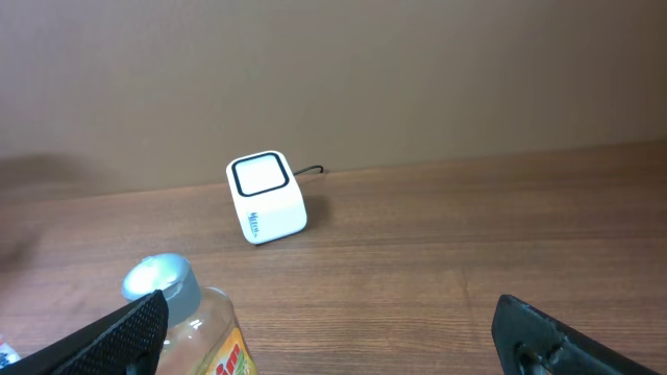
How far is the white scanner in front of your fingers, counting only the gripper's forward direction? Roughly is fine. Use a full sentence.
The along-axis distance from the fingertips to the white scanner works out to 332 mm.

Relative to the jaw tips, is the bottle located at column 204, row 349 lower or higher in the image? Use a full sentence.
The bottle located at column 204, row 349 is lower in the image.

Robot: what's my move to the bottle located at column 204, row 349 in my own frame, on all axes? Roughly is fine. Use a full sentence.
Seen from the gripper's frame, the fingertips reach the bottle located at column 204, row 349 by moving 63 mm left, 74 mm down and 48 mm forward.

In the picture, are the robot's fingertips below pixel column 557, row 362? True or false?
False.

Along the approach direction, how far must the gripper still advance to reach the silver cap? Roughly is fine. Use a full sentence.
For the fingertips to be even with the silver cap, the arm must advance 56 mm.

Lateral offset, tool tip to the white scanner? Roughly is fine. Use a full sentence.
To be in line with the white scanner, the fingertips should slide 86 mm left.

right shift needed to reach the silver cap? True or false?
False

